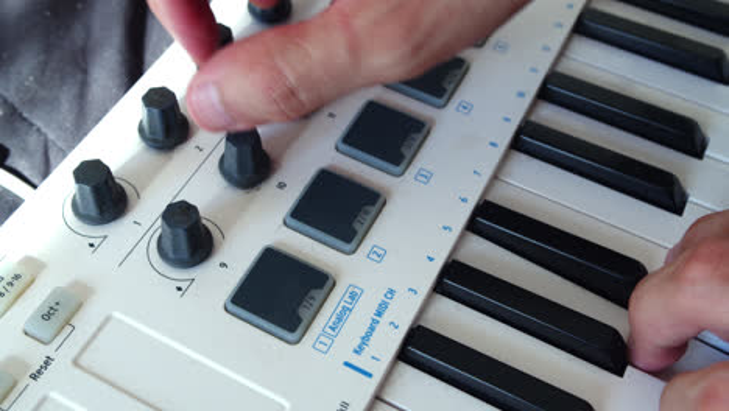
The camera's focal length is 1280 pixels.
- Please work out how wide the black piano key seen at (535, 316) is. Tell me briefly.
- In reality, the black piano key seen at (535, 316) is 1.0 cm wide.
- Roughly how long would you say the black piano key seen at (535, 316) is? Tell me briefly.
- In real life, the black piano key seen at (535, 316) is about 5.4 cm long.
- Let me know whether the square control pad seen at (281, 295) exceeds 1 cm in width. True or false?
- True.
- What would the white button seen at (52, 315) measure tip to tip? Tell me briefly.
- The object referred to as the white button seen at (52, 315) is roughly 1.4 cm long.
